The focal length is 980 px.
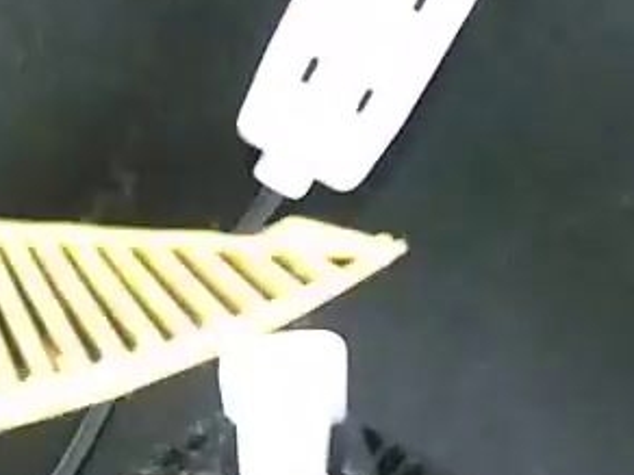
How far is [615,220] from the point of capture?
0.725ft

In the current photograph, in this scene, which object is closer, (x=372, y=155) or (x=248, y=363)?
(x=248, y=363)

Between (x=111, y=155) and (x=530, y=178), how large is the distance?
0.09 metres

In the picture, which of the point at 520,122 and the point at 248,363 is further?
the point at 520,122

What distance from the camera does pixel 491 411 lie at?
0.23 metres

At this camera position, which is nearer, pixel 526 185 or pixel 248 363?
pixel 248 363

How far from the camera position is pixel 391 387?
0.23 metres

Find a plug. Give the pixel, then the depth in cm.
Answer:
(283,395), 12.8 cm

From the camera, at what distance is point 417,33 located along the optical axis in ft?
0.68

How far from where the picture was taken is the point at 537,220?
22.1cm

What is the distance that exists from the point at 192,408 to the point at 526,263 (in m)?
0.09

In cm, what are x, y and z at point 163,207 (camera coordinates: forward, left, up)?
(22.1, 3.4, 0.7)

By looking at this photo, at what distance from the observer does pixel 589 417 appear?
0.23 m

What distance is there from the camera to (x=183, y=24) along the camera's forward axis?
211mm

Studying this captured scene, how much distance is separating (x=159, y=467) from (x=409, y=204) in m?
0.11

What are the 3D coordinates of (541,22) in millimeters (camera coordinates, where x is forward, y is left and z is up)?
(210, -47, 45)

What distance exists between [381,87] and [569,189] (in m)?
0.05

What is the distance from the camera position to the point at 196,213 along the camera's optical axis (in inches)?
8.74
